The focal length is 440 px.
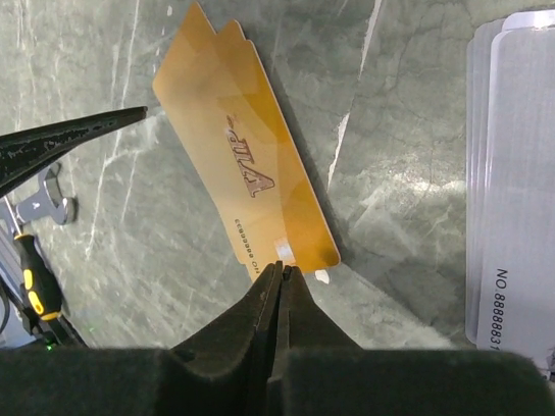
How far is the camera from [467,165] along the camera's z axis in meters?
0.12

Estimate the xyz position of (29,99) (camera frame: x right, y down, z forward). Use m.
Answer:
(-0.188, -0.082, 0.345)

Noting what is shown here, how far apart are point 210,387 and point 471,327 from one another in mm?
105

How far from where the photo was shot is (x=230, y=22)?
0.16 m

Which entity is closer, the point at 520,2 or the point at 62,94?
the point at 520,2

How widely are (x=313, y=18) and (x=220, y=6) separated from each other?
0.05m

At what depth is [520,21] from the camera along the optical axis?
9.6cm

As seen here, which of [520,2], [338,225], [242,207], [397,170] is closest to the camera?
[520,2]

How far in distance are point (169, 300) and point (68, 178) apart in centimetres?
13.5

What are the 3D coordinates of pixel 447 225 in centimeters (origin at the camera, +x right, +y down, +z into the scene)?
(4.9, 0.5, 12.5)

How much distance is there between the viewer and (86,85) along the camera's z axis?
269mm

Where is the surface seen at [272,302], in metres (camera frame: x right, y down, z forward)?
(-0.001, 0.023, 0.106)

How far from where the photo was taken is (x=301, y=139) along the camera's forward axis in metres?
0.16

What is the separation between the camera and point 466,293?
0.410 ft

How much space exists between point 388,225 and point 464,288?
0.03 meters

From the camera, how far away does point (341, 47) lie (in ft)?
0.44

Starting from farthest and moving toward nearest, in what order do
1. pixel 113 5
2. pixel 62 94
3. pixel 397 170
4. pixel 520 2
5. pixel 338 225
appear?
pixel 62 94
pixel 113 5
pixel 338 225
pixel 397 170
pixel 520 2

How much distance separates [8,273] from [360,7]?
530mm

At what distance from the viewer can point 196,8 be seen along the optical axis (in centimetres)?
17.8

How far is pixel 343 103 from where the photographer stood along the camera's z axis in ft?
0.46

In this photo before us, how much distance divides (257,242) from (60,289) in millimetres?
322

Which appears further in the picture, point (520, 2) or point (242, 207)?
point (242, 207)

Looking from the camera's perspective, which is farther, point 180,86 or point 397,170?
point 180,86
